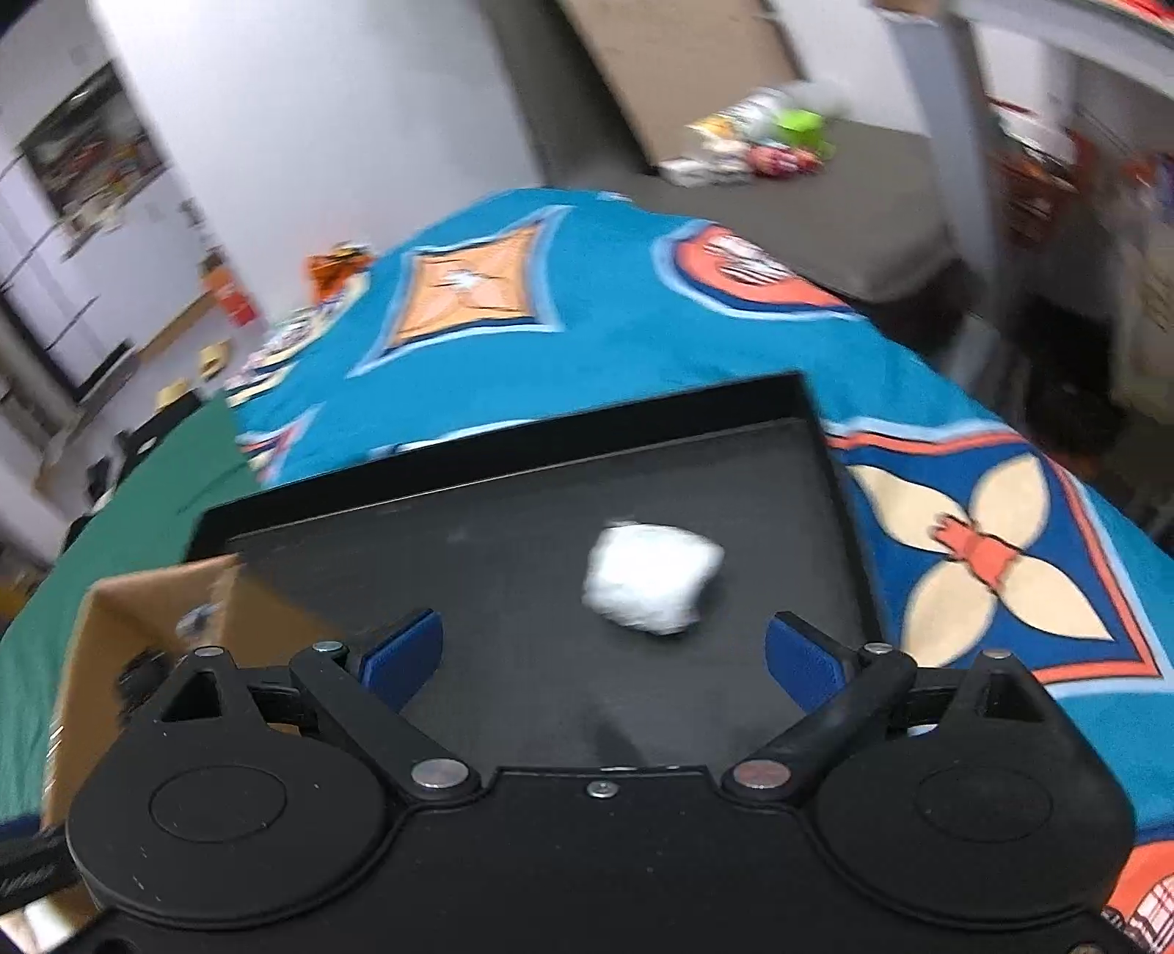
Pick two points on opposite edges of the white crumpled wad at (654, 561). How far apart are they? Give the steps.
Real size ≈ 4.4 cm
Opposite edges: (635, 630), (665, 525)
Size in the image = √((665 − 635)² + (630 − 525)²) = 109 px
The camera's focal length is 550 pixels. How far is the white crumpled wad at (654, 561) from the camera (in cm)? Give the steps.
Depth = focal length × real size ÷ size in the image = 550 × 4.4 ÷ 109 = 22.2 cm
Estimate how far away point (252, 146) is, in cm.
95.8
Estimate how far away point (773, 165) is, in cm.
49.6
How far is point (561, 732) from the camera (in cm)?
20.8
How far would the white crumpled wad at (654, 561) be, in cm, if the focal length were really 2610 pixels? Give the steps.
Depth = focal length × real size ÷ size in the image = 2610 × 4.4 ÷ 109 = 105.4 cm
